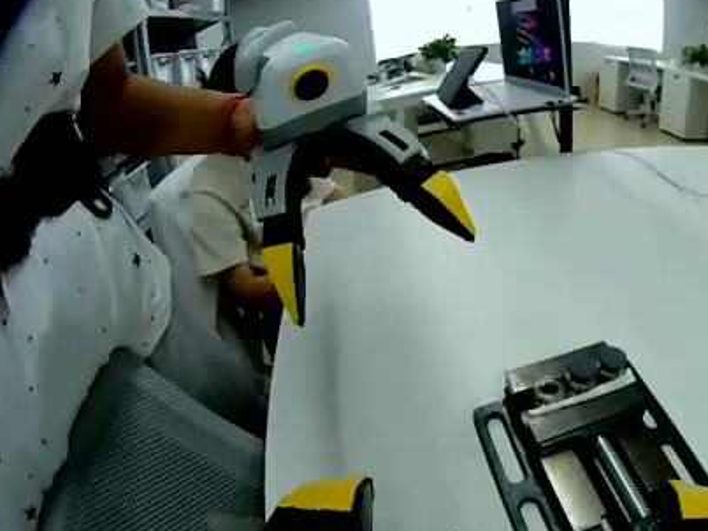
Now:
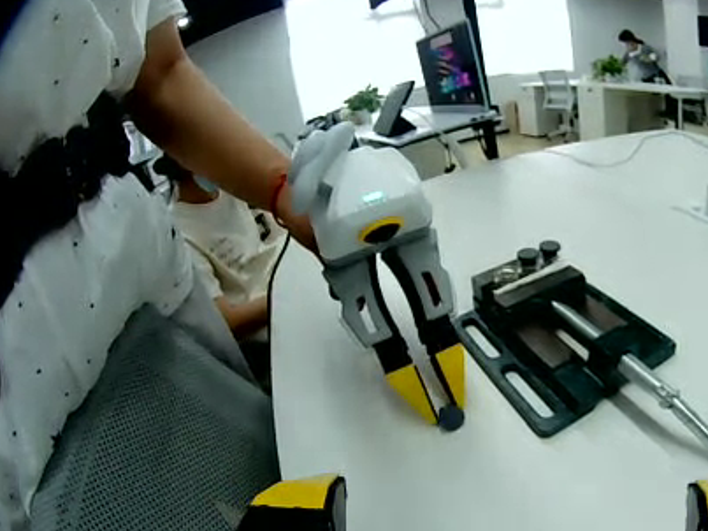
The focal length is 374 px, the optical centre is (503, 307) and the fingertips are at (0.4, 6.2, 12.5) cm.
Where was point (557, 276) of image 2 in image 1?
[613, 402]
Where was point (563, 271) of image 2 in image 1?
[621, 392]
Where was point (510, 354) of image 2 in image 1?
[534, 481]
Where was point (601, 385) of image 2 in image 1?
out of view
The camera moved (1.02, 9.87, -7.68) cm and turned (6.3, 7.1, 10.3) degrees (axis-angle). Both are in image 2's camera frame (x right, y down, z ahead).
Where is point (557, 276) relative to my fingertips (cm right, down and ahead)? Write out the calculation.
Match in image 1: (613, 402)
Lens distortion: small
Without the rotation = (613, 402) rotated by (-6.3, -7.1, -10.3) degrees = (586, 426)
Shift in y = 426 - 276 = 150 px
Pixels from centre = 426 - 307 = 119 px
Depth = (focal length × move down - pixels from centre × move ahead) / shift = (374 × 9.87 - 119 × (-7.68)) / 150 = (3691.38 - (-913.92)) / 150 = 4605.3 / 150 = 30.7 cm
Right of the camera = (x - centre x) × depth / focal length = (557 - 503) × 30.7 / 374 = 4.4 cm
Down from the camera = (y - centre y) × depth / focal length = (276 - 307) × 30.7 / 374 = -2.5 cm
From the fingertips = (right, down, depth) - fingertips = (4.4, -2.5, 30.7) - (0.4, 6.2, 12.5) = (4.0, -8.7, 18.2) cm
Between the fingers? no
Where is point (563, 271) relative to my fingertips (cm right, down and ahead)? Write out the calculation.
Match in image 1: (621, 392)
Lens distortion: small
Without the rotation = (621, 392) rotated by (-6.3, -7.1, -10.3) degrees = (591, 414)
Shift in y = 414 - 271 = 143 px
Pixels from centre = 414 - 307 = 107 px
Depth = (focal length × move down - pixels from centre × move ahead) / shift = (374 × 9.87 - 107 × (-7.68)) / 143 = (3691.38 - (-821.76)) / 143 = 4513.14 / 143 = 31.6 cm
Right of the camera = (x - centre x) × depth / focal length = (563 - 503) × 31.6 / 374 = 5.1 cm
Down from the camera = (y - centre y) × depth / focal length = (271 - 307) × 31.6 / 374 = -3.0 cm
From the fingertips = (right, down, depth) - fingertips = (5.1, -3.0, 31.6) - (0.4, 6.2, 12.5) = (4.7, -9.2, 19.1) cm
Between the fingers? no
